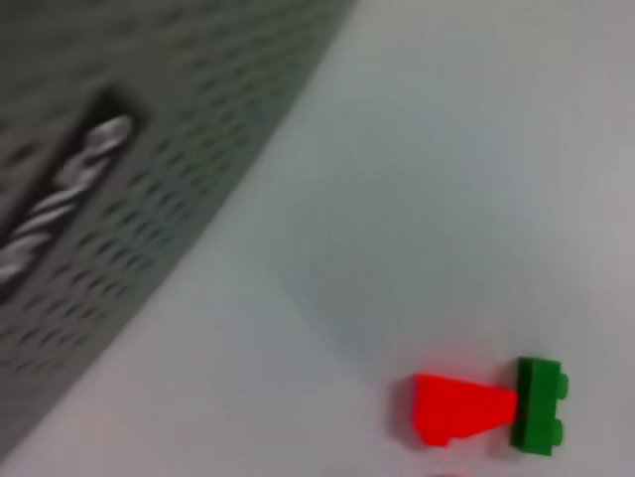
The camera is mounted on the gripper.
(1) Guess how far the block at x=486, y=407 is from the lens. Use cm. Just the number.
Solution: 20.3
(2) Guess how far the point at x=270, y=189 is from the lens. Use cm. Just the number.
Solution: 22.9
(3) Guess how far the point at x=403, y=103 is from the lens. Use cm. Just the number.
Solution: 23.3
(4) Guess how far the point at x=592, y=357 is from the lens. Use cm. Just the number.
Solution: 21.4
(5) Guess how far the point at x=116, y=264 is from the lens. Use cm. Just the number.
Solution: 17.2
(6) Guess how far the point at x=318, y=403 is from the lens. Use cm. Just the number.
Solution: 21.5
